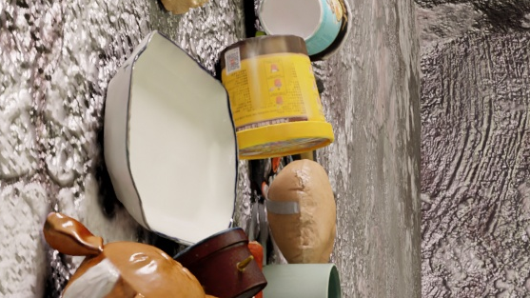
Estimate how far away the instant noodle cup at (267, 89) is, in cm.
92.5
